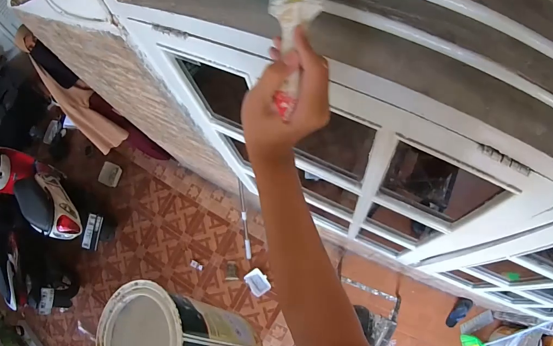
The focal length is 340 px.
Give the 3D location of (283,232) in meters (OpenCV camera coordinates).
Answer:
(0.007, 0.064, 0.356)

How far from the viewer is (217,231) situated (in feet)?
7.92

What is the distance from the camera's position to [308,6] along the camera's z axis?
11.50 inches

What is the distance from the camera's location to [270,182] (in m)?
0.35

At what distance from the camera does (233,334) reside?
0.28 metres

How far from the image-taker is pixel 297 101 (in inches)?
11.84

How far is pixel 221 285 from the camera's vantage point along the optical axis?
7.483 feet

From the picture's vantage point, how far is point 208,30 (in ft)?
1.60

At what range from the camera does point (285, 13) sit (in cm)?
30.2

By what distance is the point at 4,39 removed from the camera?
239.6 centimetres
